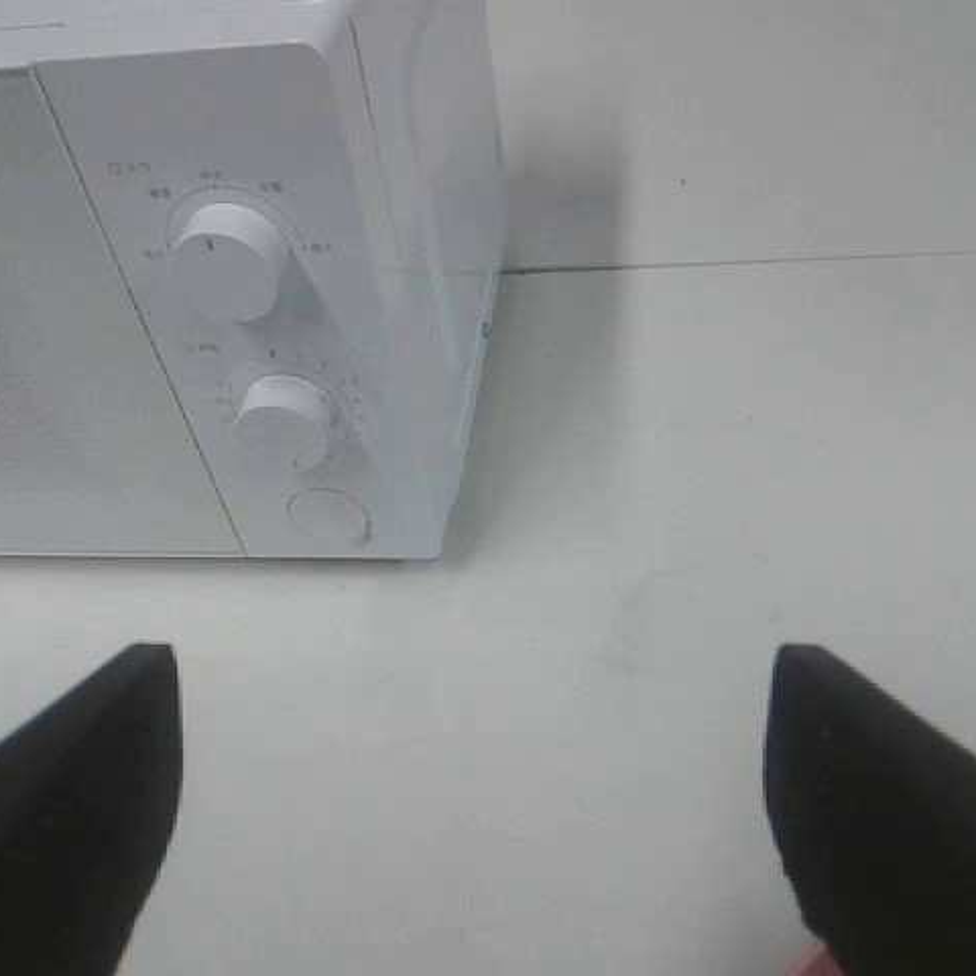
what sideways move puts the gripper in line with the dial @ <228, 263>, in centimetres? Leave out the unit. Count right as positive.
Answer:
-7.7
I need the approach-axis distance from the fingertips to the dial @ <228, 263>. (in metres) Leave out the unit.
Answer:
0.236
